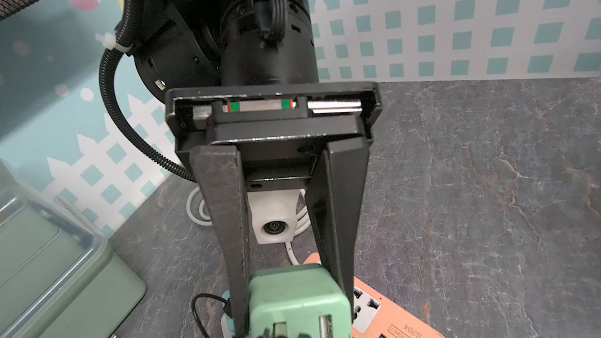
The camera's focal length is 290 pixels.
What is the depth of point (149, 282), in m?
0.443
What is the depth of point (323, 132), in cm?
12.6
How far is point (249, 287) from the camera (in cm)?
12.7
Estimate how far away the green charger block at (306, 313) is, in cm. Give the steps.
Physical size ≈ 4.0 cm
Edges: (250, 315), (350, 313)
Size in the image = sqrt((350 - 250)^2 + (315 - 313)^2) = 100 px
Depth = focal length * physical size / size in the image = 290 * 4.0 / 100 = 11.6 cm
